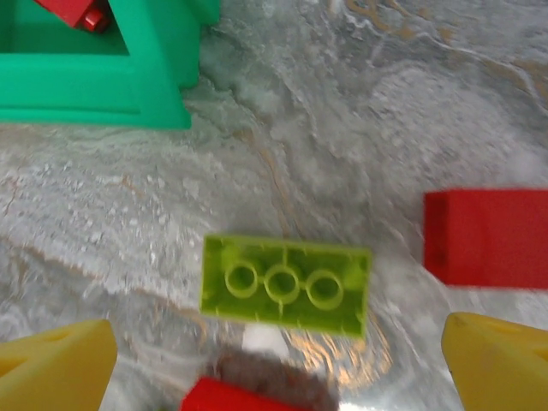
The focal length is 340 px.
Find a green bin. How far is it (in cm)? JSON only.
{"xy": [128, 86], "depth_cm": 11.5}
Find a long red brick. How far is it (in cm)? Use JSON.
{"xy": [488, 235], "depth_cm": 10.2}
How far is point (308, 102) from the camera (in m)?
0.14
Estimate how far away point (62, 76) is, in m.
0.12
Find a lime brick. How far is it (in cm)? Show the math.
Position in the image: (285, 282)
Edge pixels: (202, 277), (367, 294)
Span in pixels = √((367 - 202)² + (294 - 277)²) = 166 px
True span ≈ 6.2 cm
Depth = focal length × true span / span in pixels = 340 × 6.2 / 166 = 12.7 cm
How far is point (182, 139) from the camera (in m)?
0.16
